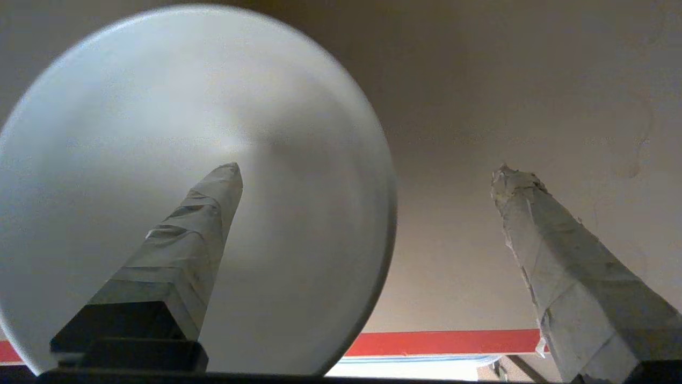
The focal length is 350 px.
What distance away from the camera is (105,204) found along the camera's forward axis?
121 mm

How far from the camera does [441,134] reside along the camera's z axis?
0.160 metres

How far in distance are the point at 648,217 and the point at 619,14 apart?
0.317ft

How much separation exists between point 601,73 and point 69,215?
22.6 centimetres

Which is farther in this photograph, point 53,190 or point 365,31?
point 365,31

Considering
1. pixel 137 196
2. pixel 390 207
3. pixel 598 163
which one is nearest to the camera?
pixel 390 207

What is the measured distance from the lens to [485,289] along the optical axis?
149 mm

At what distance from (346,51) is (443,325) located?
13.2 centimetres

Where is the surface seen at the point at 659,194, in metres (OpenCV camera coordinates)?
(0.141, 0.001, 0.150)

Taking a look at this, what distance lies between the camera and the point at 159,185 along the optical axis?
0.433 ft

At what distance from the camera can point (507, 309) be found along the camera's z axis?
0.482 ft

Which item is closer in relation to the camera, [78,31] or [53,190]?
[53,190]

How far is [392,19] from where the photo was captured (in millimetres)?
164

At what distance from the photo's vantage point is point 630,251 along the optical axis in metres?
0.148

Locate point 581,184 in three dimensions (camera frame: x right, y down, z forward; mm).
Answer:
(109, -4, 154)

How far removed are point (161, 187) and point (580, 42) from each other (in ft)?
0.648

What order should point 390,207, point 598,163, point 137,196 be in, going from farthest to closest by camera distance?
point 598,163, point 137,196, point 390,207

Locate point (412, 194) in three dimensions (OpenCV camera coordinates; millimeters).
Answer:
(32, 1, 157)

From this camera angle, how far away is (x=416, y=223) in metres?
0.156

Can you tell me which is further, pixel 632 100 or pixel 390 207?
pixel 632 100

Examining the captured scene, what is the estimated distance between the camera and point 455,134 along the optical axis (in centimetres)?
16.0

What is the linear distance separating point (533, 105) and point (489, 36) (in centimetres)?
3.9

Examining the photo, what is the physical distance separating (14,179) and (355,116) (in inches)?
4.18
